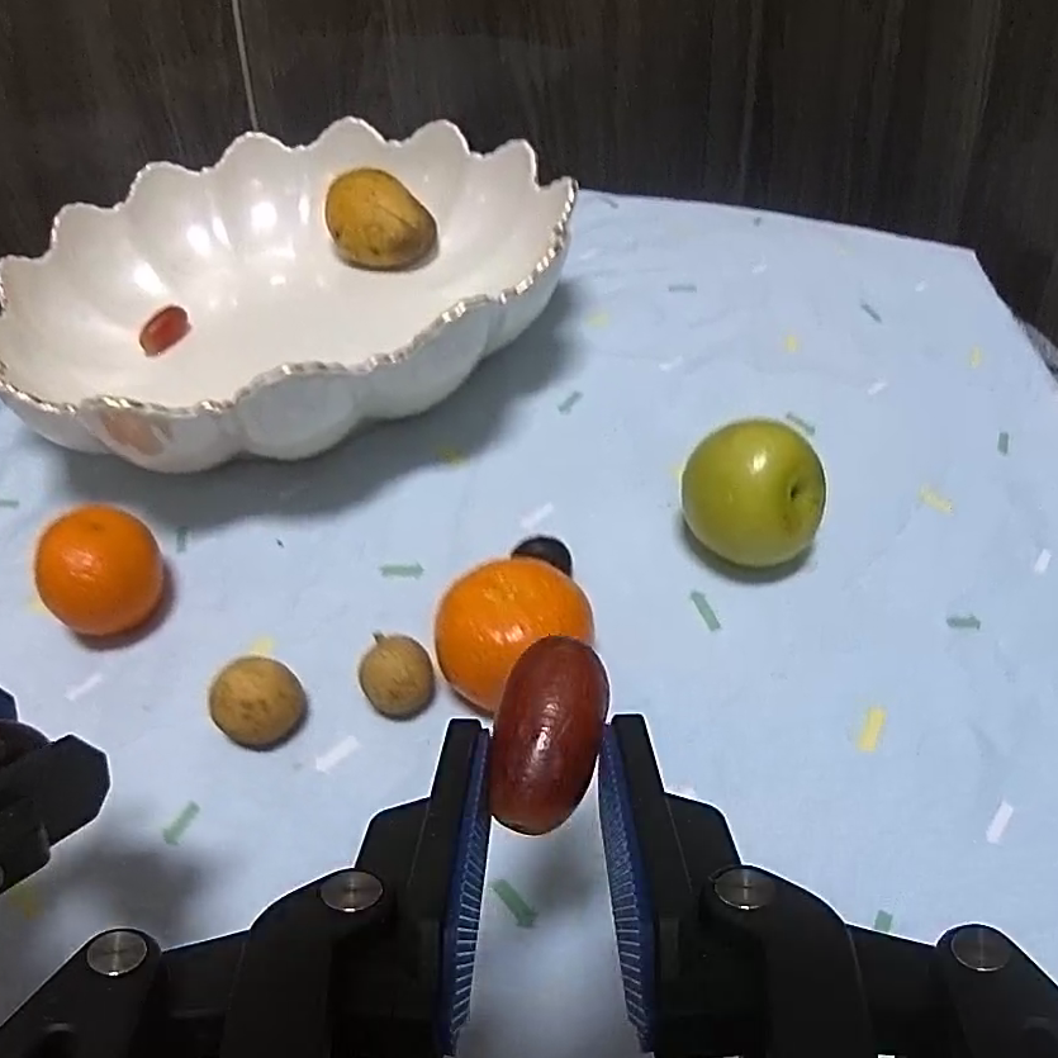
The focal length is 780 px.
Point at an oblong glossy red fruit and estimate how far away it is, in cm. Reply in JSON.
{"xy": [548, 735], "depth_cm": 11.4}
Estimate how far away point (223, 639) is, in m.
0.242
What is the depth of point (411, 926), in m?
0.071
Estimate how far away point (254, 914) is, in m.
0.177
